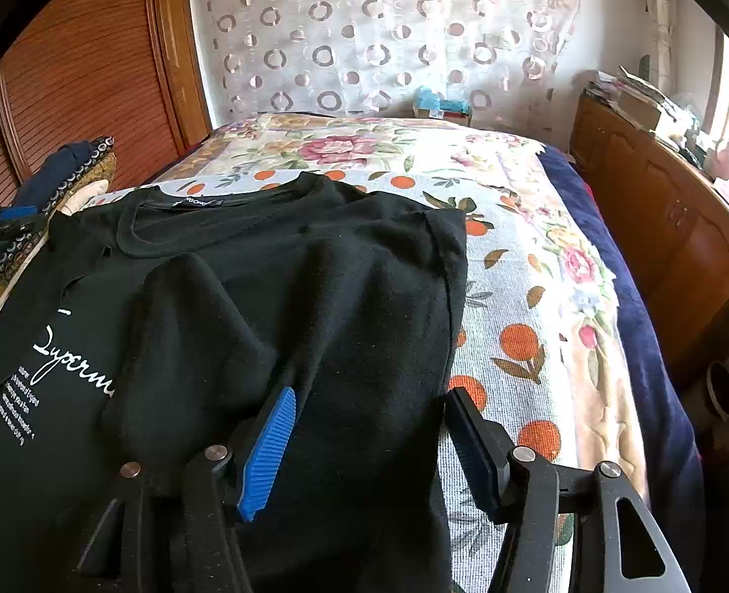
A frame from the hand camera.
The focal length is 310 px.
Where in the image can you see a black T-shirt? Write not visible for anything that's not in the picture.

(281, 271)

How far from the camera would you say point (138, 406) is (cm)?

Roughly 9.5 cm

Distance from point (611, 222) to the orange-print cloth at (514, 283) (cm)? Write not visible for anything that's not in the picture.

Roughly 147.8 cm

What's the distance from my viewpoint to point (621, 412) (cm)?

Roughly 31.6 cm

